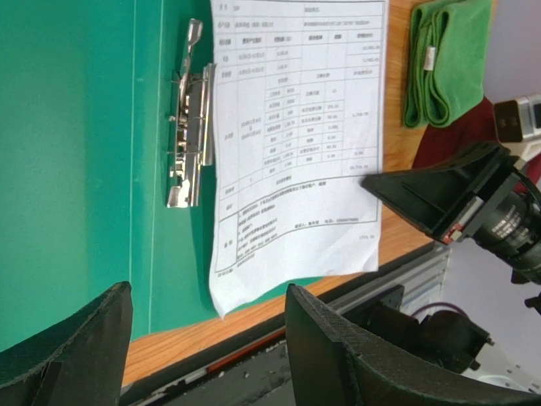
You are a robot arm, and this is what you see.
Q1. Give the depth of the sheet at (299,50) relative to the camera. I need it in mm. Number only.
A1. 379

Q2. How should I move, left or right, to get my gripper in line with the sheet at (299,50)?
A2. right

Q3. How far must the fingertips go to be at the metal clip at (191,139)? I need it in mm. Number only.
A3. 200

